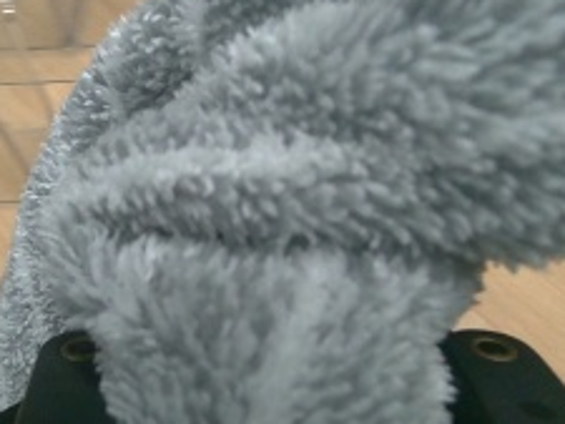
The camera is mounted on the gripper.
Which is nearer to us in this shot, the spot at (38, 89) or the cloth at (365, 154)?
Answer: It looks like the cloth at (365, 154) is nearer.
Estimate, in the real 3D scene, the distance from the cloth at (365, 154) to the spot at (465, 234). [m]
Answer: The distance is about 0.014 m.
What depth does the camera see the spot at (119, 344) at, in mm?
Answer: 68 mm, roughly.
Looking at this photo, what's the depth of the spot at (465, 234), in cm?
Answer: About 6.4 cm.
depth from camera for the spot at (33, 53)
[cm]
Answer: Its depth is about 28.4 cm.
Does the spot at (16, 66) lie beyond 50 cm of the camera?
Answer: No.
